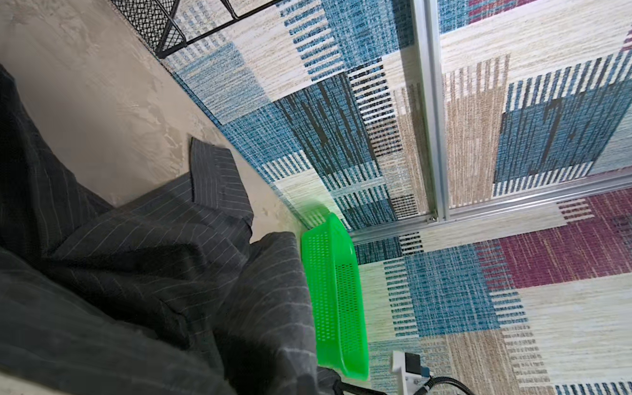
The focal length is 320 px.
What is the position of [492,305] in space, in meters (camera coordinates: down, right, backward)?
(0.257, 0.445, -0.830)

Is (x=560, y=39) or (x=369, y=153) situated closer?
(x=560, y=39)

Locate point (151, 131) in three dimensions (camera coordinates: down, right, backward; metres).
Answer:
(-0.083, -0.224, -0.423)

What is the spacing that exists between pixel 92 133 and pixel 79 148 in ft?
0.085

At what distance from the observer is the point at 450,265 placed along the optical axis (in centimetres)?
91.2

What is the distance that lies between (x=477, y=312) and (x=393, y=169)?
407 mm

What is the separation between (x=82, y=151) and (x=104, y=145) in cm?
2.9

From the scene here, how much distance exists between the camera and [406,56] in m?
0.548

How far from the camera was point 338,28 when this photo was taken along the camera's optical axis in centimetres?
50.1

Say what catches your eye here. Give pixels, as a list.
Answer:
- cloth (55, 280)

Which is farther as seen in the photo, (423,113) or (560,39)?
(423,113)

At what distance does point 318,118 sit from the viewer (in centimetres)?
64.4

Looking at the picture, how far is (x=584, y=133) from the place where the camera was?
27.88 inches

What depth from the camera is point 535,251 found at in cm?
85.1

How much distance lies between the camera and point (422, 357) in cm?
83.2

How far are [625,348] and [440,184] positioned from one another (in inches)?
19.17

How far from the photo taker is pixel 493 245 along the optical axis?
89.4cm

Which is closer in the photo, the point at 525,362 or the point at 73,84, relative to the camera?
the point at 73,84
